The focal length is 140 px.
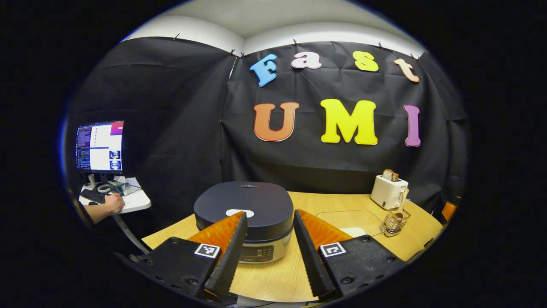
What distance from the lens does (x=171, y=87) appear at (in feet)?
1.962

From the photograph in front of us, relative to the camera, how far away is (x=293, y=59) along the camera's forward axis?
0.758 meters

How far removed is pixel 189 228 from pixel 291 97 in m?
0.919

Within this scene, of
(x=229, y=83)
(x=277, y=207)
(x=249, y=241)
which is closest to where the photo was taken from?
(x=249, y=241)

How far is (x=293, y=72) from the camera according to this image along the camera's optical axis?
77.1cm

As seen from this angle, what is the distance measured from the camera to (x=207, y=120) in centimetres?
87.9

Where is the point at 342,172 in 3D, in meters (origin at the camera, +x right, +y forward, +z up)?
(0.394, 0.686, -0.109)

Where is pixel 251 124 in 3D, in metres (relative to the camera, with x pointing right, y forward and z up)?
(-0.138, 0.891, 0.233)

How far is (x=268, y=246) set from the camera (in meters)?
0.189

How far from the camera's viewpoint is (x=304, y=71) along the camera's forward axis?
0.732 metres

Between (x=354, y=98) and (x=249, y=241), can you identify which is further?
(x=354, y=98)

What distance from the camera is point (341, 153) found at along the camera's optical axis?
68.1 centimetres

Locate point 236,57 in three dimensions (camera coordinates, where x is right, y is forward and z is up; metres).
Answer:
(-0.344, 0.953, 1.071)

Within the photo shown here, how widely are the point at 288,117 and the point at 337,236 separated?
0.801 m

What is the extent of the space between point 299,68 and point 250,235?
1.024 meters

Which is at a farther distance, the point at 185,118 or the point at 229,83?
the point at 229,83

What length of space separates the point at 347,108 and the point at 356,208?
0.594 meters

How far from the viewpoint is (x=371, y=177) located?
619mm

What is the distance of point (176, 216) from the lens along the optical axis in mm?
705

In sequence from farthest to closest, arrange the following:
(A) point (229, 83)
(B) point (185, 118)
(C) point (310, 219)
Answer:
(A) point (229, 83) → (B) point (185, 118) → (C) point (310, 219)

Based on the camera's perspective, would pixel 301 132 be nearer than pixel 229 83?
Yes

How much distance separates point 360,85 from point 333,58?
296 mm

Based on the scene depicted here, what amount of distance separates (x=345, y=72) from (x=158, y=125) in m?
1.221
